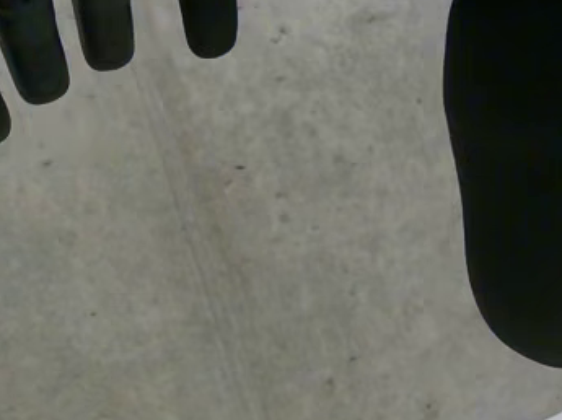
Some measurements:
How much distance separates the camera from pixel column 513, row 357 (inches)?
~33.5 in.
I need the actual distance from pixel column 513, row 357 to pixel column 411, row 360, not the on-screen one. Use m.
~0.151 m.
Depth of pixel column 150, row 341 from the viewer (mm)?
~686 mm.
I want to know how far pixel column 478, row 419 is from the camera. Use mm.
~817 mm.
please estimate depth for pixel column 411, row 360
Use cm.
~79.7 cm.
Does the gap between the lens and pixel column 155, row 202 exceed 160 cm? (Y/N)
N.
